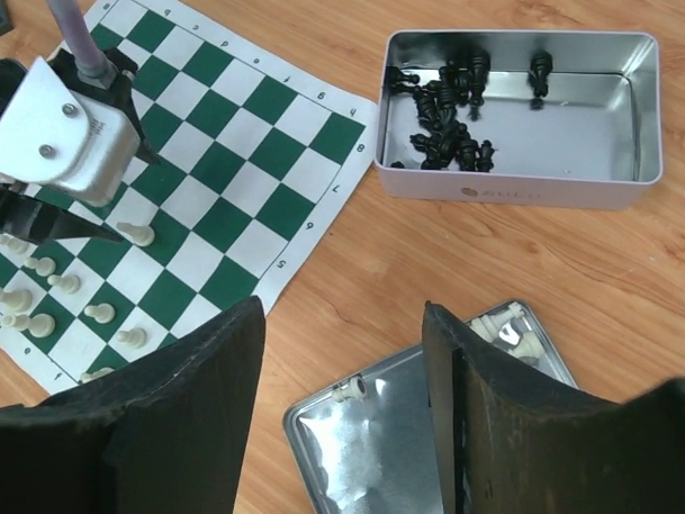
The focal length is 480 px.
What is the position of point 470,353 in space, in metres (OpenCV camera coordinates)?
(0.026, 0.020, 0.097)

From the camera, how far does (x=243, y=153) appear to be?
41.1cm

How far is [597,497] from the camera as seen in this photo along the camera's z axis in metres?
0.05

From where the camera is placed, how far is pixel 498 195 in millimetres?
348

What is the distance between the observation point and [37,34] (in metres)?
0.48

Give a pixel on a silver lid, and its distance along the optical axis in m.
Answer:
(417, 458), 0.328 m

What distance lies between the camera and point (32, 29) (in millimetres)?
487

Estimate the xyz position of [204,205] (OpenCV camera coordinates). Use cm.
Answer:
(-11.4, -4.3, 40.5)

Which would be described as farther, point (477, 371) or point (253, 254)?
point (253, 254)

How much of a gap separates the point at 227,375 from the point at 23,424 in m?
0.07

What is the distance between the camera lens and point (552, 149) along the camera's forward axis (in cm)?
36.8

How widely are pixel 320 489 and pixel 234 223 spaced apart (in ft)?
0.69

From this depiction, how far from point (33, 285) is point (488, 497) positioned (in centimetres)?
44.2

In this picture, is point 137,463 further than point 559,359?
No

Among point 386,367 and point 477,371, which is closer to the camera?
point 477,371

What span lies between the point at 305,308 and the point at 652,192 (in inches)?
10.76

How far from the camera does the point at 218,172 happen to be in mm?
410

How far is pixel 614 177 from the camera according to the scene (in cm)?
35.5
